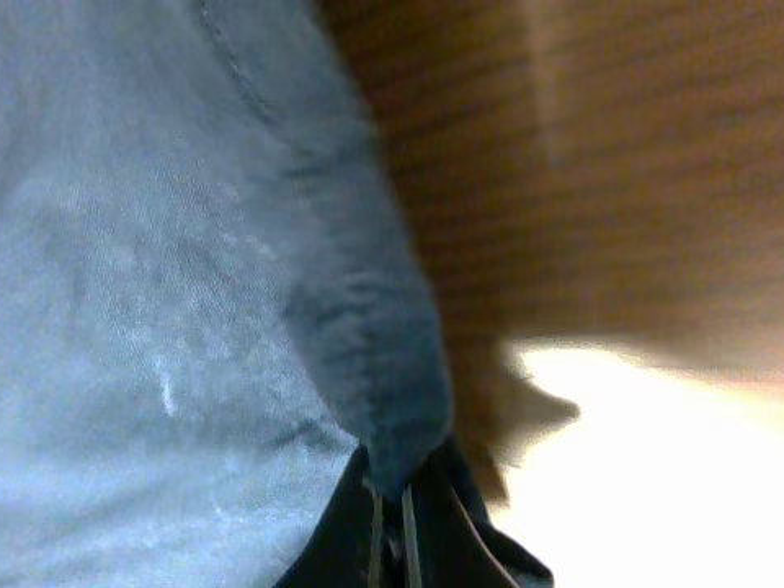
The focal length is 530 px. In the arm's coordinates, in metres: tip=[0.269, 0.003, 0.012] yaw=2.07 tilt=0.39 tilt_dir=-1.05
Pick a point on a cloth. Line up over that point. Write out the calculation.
Cloth: at (154, 309)
Going straight down, the gripper lands at: (433, 407)
Error right in the picture: about -0.068 m
Error up in the picture: about 0.014 m
Picture right, in the arm's axes = (cos(yaw), sin(yaw)) = (cos(2.07), sin(2.07)) = (-0.479, 0.878)
Picture up, in the arm's axes = (-sin(yaw), cos(yaw)) = (-0.878, -0.479)
Move = error right * picture right + error up * picture up = -0.068 * (-0.479, 0.878) + 0.014 * (-0.878, -0.479) = (0.020, -0.066) m
Target = tip + move = (0.269, 0.003) + (0.020, -0.066) = (0.289, -0.063) m
Distance to move = sqrt(0.020^2 + (-0.066)^2) = 0.069 m
Lined up already (within 0.02 m)? 0.069 >= 0.02, so no
